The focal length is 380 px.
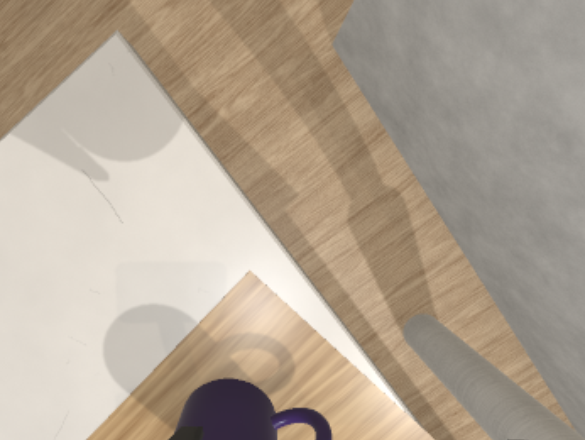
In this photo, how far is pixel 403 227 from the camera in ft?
2.886

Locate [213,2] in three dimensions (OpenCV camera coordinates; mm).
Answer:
(-160, -404, 810)

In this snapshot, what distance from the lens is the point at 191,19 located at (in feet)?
2.655

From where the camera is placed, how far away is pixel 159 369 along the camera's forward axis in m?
0.247

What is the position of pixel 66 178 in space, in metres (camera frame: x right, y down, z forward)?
(-0.140, -0.022, 0.233)

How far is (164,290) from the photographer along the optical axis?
243 mm

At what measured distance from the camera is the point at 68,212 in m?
0.234

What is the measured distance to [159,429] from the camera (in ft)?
0.823

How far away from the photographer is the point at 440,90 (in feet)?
1.888

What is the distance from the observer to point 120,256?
239 millimetres

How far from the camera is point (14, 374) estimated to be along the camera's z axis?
0.785 ft
